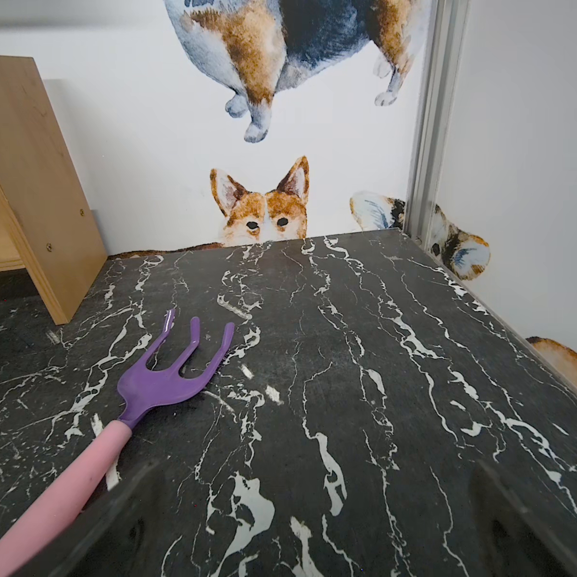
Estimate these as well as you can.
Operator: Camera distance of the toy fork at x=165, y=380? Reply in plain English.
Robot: About 270 mm from the camera.
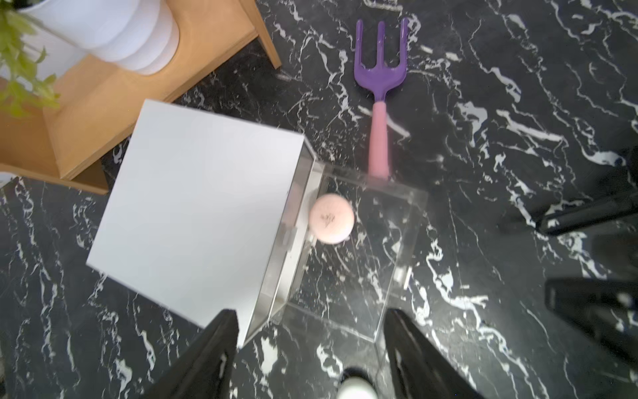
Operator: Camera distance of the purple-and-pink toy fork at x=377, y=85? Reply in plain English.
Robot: About 307 mm from the camera.
